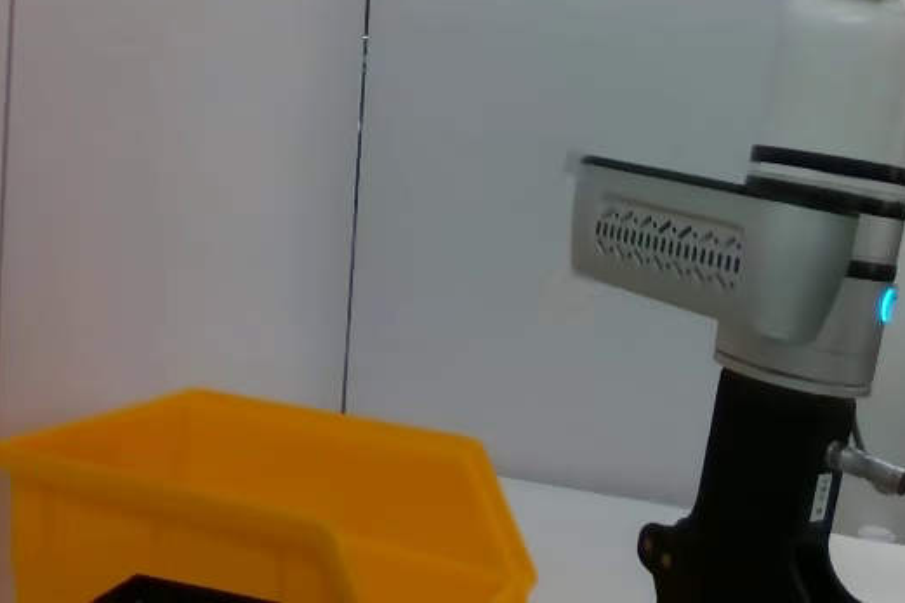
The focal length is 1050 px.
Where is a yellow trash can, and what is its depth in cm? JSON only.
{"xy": [369, 534], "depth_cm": 54.1}
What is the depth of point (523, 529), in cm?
74.8
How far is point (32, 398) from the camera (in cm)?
56.2
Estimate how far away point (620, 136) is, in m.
0.84
